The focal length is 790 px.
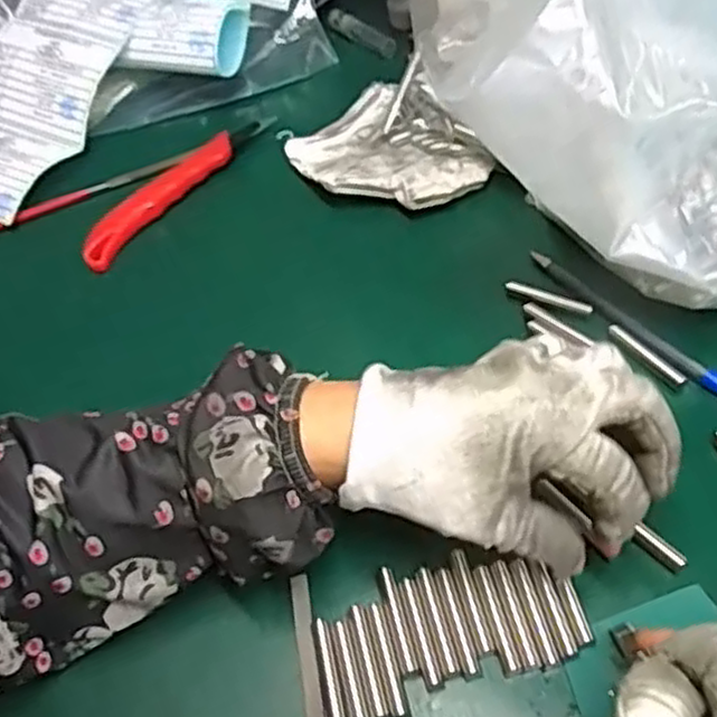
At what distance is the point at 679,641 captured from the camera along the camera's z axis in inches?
9.69

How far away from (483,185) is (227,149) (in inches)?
6.50

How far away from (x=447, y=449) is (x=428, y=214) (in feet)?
0.78

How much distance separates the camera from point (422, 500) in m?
0.28

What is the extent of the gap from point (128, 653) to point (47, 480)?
0.09 m

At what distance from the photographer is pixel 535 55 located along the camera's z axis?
0.29 metres

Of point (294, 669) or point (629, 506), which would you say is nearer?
point (629, 506)

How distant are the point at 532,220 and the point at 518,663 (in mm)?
267

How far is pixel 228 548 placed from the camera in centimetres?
30.0

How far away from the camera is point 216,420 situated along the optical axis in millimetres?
298

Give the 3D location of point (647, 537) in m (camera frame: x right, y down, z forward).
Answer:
(0.123, 0.076, 0.317)

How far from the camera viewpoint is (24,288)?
52.9 cm

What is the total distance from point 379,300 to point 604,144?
0.21 meters

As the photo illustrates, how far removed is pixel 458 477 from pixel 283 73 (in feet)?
1.29

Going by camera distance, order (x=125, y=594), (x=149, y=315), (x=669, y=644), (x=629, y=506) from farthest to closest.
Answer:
(x=149, y=315)
(x=125, y=594)
(x=629, y=506)
(x=669, y=644)

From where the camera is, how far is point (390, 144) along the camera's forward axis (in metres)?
0.52

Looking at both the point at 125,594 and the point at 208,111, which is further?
the point at 208,111

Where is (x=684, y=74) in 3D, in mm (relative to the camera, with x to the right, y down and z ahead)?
(140, -120, 343)

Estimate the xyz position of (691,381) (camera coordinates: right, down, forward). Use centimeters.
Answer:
(16.4, 1.1, 37.5)

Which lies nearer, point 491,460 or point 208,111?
point 491,460

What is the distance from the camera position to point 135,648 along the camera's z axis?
33.5 cm

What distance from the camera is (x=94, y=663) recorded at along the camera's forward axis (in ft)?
1.09

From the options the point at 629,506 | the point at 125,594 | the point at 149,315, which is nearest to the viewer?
the point at 629,506
